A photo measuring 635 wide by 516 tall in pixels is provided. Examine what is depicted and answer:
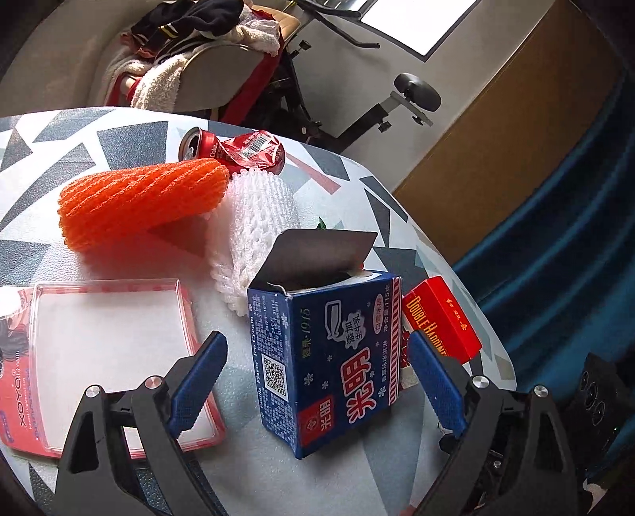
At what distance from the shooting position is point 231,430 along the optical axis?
4.14 inches

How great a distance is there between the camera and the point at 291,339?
0.09 m

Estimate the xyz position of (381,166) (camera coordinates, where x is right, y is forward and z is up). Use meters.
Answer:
(0.327, 1.118, 0.487)

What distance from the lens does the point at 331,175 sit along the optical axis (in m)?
0.39

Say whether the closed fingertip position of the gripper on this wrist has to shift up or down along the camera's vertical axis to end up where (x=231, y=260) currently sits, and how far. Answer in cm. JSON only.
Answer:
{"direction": "up", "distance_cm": 3.7}

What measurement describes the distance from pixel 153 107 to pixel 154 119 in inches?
11.75

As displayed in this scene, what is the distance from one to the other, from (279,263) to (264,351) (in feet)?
0.13

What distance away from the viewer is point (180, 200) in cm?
12.7

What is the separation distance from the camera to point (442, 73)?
2.550 ft

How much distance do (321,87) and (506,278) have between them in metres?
1.19

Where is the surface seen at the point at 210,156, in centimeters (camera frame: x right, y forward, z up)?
(-8.9, 17.7, 9.0)

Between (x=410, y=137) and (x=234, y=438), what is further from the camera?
(x=410, y=137)

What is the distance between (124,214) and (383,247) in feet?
0.97

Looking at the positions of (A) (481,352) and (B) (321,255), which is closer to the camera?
(B) (321,255)

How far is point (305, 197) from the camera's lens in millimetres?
300

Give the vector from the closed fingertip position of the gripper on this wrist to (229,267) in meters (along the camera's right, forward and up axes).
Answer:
(-0.053, 0.014, 0.032)

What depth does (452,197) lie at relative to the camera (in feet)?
1.87

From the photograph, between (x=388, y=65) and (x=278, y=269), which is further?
(x=388, y=65)

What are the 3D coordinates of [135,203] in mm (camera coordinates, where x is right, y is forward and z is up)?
(-100, 106, 34)

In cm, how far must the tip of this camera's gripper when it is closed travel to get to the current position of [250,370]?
5.0

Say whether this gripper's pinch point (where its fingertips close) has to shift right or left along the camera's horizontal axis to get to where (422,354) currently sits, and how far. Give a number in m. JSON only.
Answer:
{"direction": "right", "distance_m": 0.047}

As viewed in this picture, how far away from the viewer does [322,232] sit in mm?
112

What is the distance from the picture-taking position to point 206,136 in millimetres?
175

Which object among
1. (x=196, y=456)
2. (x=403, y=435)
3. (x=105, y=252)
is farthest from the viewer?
(x=403, y=435)

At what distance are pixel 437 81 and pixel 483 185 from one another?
730mm

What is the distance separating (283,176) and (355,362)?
0.26 meters

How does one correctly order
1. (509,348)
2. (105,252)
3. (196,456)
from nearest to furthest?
1. (196,456)
2. (105,252)
3. (509,348)
